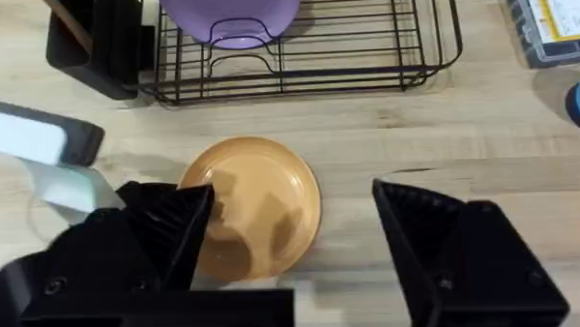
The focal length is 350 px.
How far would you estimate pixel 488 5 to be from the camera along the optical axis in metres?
0.508

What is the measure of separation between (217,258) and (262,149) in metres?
0.148

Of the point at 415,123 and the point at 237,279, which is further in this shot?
the point at 415,123

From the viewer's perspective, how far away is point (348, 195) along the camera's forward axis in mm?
456

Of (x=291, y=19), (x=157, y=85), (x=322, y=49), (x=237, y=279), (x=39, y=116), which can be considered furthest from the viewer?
(x=322, y=49)

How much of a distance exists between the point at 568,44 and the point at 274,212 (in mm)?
433

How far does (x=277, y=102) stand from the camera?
19.24 inches

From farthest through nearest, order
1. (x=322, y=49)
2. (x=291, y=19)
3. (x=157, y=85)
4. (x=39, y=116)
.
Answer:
1. (x=322, y=49)
2. (x=291, y=19)
3. (x=157, y=85)
4. (x=39, y=116)

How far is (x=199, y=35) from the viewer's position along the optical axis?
1.575 ft

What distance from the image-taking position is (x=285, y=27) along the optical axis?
472 mm

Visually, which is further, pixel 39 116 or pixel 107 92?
pixel 107 92

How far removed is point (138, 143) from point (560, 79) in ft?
1.906

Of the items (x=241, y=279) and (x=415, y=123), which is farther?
(x=415, y=123)

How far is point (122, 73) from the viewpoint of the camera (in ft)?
1.386

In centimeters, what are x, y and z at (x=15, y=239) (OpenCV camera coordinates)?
(-36.0, 10.0, 46.3)

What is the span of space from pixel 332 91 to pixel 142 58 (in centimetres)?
25.9

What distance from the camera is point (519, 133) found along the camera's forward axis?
46.5 centimetres

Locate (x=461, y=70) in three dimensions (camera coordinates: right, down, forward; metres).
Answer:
(0.237, -0.129, 0.487)

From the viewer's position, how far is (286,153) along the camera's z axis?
1.476ft

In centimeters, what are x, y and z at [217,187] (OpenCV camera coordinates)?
(-9.5, 3.1, 46.2)

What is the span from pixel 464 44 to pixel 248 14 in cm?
30.3

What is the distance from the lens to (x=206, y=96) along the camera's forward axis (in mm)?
491
